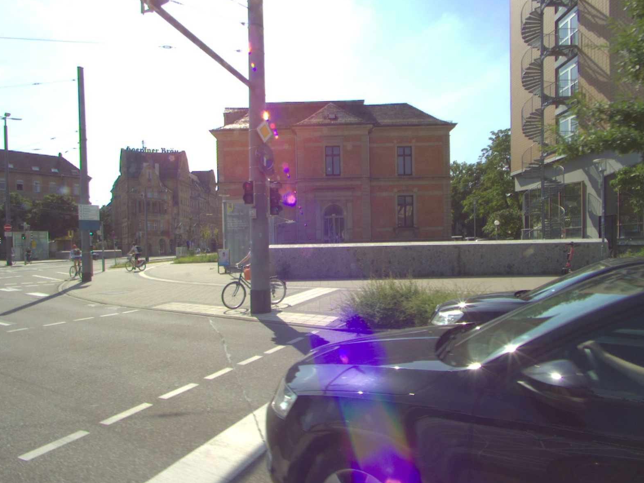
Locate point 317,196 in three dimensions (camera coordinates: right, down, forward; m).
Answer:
(-0.41, -3.65, 33.55)

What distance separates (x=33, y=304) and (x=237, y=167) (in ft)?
78.4

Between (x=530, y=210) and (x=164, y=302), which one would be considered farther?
(x=530, y=210)

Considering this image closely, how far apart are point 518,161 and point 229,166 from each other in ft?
88.9

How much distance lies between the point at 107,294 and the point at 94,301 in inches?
60.7

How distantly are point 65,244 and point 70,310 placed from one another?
80258mm

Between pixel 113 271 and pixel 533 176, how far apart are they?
31.6 m

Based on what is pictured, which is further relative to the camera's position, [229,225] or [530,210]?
[530,210]

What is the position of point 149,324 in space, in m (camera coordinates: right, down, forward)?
(-3.81, 1.76, 8.71)

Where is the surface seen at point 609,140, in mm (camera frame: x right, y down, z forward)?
(4663, -1577, 6644)

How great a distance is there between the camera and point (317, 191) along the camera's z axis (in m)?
33.4

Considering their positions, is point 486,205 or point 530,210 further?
point 486,205

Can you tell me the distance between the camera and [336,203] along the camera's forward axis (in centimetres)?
3366

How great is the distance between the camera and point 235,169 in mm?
34456

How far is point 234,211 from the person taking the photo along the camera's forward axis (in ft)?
83.7

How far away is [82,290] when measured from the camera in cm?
1588

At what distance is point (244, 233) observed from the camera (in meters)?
25.5

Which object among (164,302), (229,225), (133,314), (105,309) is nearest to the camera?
(133,314)

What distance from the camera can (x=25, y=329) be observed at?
8.09 meters

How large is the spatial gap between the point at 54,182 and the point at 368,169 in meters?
71.3

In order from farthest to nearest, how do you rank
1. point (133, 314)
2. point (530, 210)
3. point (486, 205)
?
point (486, 205), point (530, 210), point (133, 314)

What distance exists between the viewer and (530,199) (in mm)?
37353

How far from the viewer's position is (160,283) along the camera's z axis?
1718 cm
